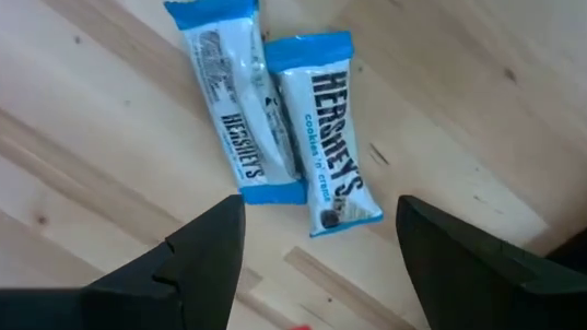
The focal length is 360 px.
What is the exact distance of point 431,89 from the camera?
14.4cm

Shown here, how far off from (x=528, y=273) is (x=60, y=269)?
0.226 metres

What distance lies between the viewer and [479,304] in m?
0.068

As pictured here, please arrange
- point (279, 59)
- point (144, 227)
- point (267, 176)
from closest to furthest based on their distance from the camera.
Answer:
point (279, 59) < point (267, 176) < point (144, 227)

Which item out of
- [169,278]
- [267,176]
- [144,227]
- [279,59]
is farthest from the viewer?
[144,227]

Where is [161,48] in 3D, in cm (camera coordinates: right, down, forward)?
(-5.5, -4.8, 14.6)

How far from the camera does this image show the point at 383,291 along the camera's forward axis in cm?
19.0

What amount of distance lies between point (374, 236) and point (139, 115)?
124 mm

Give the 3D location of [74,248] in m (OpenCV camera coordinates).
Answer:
(-0.119, 0.046, 0.195)

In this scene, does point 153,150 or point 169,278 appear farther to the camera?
point 153,150

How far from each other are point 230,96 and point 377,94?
0.060 m

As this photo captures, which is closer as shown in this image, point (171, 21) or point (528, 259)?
point (528, 259)

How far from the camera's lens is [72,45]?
5.83 inches

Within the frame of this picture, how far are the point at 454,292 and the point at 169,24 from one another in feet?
0.444

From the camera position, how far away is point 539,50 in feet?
0.439

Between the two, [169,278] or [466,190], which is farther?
[466,190]

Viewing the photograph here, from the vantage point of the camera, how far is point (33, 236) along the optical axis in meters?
0.194

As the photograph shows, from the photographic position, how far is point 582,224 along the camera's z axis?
0.163 m

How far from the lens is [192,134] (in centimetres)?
16.1

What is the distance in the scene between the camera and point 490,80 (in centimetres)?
14.0

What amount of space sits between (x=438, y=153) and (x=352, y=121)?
4.1cm

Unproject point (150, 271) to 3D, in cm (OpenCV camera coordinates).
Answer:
(-2.5, 1.9, 6.4)

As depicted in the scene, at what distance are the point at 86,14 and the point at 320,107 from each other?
103mm
